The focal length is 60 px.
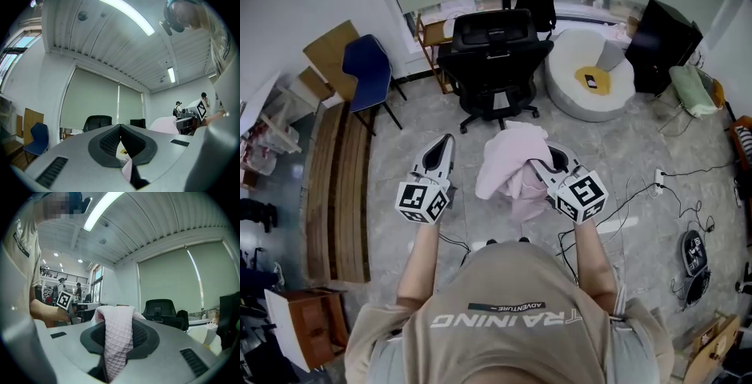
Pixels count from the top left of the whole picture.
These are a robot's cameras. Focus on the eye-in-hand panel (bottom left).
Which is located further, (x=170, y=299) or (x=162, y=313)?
(x=170, y=299)

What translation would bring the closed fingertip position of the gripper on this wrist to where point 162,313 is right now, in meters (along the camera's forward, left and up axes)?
(0.349, -0.415, -0.193)

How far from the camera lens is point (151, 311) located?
532 millimetres

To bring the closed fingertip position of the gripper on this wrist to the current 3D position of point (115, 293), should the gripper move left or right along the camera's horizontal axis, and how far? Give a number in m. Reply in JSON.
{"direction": "left", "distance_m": 0.215}

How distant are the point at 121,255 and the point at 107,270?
1.526 metres

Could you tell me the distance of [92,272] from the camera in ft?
21.815

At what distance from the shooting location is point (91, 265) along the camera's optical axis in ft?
19.454

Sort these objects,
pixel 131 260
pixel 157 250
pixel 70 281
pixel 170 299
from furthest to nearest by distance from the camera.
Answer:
pixel 70 281, pixel 131 260, pixel 157 250, pixel 170 299

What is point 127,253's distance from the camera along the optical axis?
2016mm

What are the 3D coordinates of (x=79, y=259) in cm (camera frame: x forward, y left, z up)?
(503.1, 455.3, 317.3)

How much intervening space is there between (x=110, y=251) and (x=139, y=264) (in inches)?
47.27

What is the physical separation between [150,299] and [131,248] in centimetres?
184.7

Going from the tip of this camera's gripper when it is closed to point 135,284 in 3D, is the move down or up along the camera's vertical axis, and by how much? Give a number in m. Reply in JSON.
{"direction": "up", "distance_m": 0.173}

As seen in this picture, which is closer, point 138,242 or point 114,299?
point 138,242

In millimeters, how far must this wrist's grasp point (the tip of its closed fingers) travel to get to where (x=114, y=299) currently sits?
2384

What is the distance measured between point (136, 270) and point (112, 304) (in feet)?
5.877

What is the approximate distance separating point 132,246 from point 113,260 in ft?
3.677

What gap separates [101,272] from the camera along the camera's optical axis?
464.9 centimetres

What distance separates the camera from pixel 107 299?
2.825 metres

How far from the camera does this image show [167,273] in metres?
1.325

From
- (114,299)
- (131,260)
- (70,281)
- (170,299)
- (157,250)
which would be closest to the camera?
(170,299)

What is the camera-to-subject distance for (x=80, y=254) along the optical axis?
1644 mm

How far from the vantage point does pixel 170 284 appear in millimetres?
1251

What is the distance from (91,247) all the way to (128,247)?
129.5cm

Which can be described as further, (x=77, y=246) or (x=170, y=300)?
(x=77, y=246)

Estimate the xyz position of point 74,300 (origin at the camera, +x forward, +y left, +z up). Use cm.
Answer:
(19.7, 19.7, -5.2)

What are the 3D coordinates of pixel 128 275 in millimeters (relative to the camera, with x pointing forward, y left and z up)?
(2083, -287, 476)
